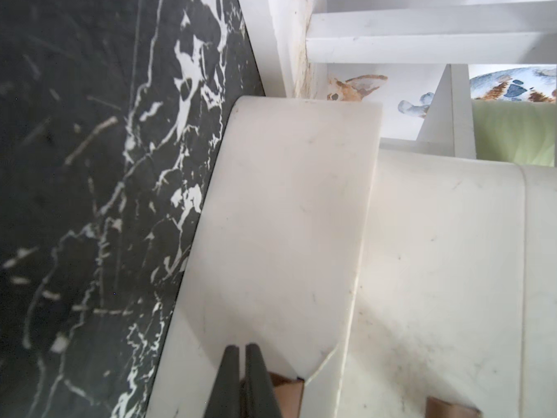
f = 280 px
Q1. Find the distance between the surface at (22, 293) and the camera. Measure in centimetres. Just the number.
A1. 5.8

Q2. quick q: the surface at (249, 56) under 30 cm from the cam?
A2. Yes.

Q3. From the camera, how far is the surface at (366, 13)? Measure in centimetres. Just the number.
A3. 21.9

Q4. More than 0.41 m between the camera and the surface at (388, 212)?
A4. No.

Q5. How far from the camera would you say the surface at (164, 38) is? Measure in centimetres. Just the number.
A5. 8.9

